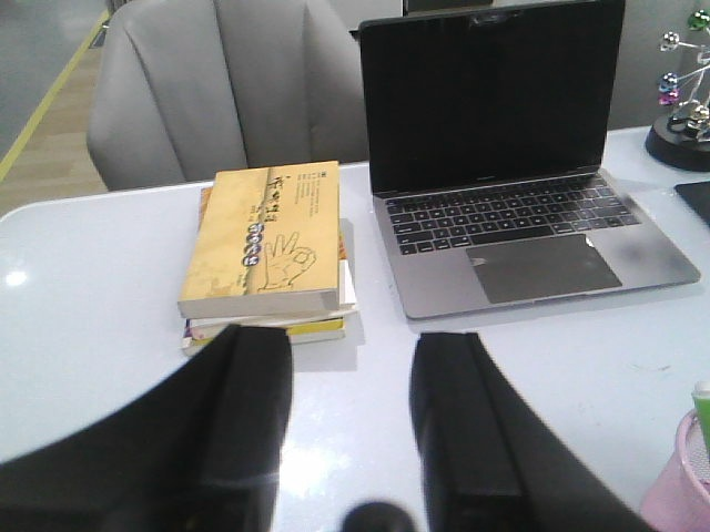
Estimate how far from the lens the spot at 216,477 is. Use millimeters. roughly 73 mm
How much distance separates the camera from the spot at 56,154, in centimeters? roughly 237.7 cm
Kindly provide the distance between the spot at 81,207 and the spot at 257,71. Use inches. roughly 15.6 in
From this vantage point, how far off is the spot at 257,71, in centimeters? roughly 95.2 cm
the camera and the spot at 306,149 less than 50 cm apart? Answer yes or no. no
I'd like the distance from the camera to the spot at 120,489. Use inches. roughly 2.5 in
